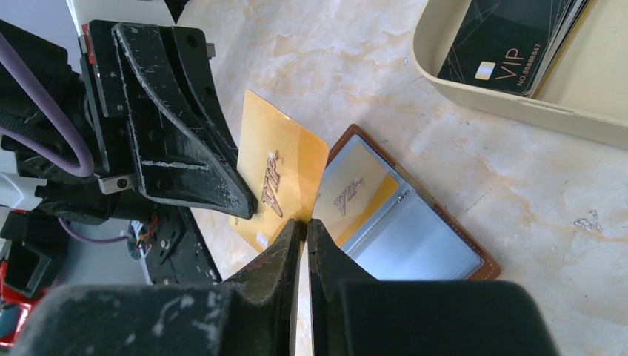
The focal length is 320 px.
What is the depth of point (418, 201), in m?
0.224
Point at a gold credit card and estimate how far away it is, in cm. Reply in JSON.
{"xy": [282, 157], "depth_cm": 14.1}
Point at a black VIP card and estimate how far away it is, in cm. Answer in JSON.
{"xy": [509, 27], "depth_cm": 19.1}
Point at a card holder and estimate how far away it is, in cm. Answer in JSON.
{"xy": [400, 235], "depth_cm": 22.7}
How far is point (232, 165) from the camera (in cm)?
16.8
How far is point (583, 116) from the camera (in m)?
0.148
